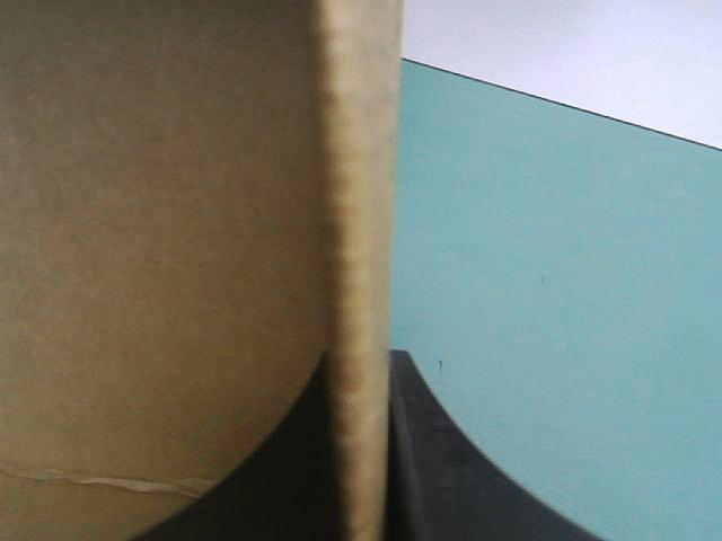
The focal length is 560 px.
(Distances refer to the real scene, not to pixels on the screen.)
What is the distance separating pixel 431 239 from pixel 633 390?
0.15 metres

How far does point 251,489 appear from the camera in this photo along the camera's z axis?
69 mm

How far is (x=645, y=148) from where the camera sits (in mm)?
406

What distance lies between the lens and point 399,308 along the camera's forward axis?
1.197ft

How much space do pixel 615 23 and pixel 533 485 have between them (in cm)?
35.4

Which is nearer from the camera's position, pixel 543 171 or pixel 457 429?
pixel 457 429

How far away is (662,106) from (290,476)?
1.437 ft

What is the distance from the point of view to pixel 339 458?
0.260 ft

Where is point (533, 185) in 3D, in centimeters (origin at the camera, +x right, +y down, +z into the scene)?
(12.3, -4.2, 39.7)

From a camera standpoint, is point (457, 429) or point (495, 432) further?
point (495, 432)

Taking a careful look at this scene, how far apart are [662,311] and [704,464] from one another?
0.09 metres

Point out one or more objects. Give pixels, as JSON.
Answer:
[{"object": "box", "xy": [359, 225]}]

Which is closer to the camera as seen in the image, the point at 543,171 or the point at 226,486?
the point at 226,486

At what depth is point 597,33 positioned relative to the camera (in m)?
0.44

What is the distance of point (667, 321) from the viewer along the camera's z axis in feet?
1.18

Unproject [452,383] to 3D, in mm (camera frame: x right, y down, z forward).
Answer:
(58, 86, 346)

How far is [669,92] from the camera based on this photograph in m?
0.42

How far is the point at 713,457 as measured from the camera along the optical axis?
328 mm
